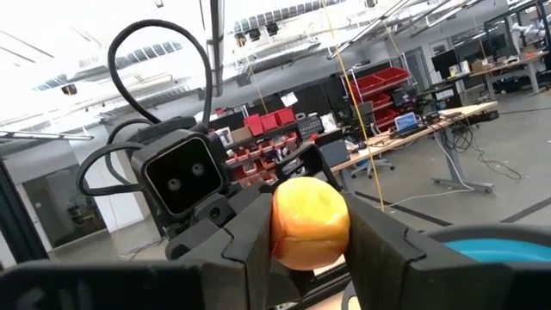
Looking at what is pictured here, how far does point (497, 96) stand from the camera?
569.2 centimetres

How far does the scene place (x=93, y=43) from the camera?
337.3 cm

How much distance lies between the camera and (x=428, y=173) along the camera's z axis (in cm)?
345.5

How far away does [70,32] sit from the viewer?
309.1 centimetres

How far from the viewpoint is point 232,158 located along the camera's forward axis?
2251 millimetres

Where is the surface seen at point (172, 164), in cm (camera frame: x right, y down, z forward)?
(-6.9, 0.6, 18.3)

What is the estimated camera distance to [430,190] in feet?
9.819

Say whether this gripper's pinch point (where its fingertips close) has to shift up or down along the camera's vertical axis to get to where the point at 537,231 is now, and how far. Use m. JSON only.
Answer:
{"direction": "down", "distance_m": 0.056}

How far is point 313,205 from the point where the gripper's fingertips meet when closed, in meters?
0.023

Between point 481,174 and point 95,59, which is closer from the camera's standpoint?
point 481,174

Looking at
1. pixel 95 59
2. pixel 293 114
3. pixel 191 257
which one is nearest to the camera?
pixel 191 257

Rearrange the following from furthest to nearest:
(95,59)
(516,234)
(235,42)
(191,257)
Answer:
1. (235,42)
2. (95,59)
3. (516,234)
4. (191,257)

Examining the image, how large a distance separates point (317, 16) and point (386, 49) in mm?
1569

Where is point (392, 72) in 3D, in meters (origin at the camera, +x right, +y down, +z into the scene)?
(2.087, -1.513, 5.012)

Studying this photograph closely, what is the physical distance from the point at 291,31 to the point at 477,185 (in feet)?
11.892

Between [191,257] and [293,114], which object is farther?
[293,114]

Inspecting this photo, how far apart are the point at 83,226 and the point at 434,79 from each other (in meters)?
6.861

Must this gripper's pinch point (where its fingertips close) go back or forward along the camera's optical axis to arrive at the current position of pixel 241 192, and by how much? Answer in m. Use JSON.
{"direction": "forward", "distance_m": 0.067}

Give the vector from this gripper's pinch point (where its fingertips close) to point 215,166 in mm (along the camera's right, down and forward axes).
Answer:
(-55, -11, 92)

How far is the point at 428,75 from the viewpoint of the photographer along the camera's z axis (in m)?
5.246

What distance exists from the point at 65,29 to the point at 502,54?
22.648 feet

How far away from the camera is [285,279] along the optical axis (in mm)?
112

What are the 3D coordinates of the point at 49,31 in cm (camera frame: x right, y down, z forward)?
(-245.1, -134.8, 297.4)

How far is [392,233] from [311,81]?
211.38 inches

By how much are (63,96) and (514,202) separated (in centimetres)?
547.7

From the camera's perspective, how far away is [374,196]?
11.027ft

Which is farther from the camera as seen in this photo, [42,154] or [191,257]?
[42,154]
